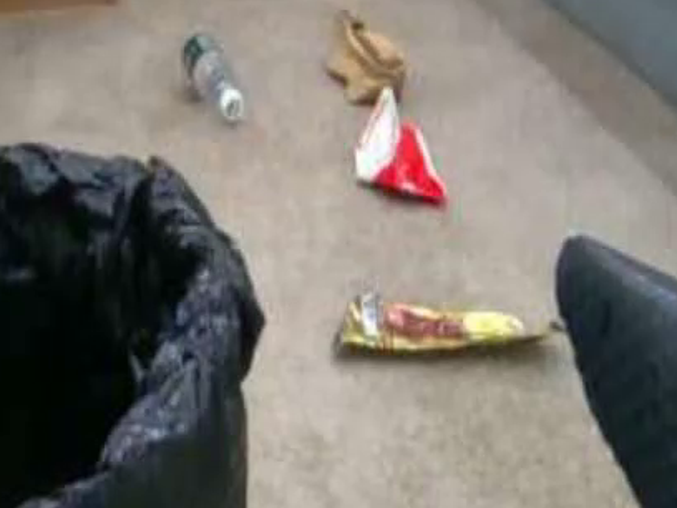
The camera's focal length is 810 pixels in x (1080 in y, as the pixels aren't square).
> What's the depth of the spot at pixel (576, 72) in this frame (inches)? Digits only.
52.5
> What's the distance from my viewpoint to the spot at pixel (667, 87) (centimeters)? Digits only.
123.6
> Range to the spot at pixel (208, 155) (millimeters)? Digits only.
1087
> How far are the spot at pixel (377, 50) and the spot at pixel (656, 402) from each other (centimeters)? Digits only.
114.7
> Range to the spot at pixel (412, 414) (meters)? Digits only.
0.727
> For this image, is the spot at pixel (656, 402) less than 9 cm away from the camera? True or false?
false
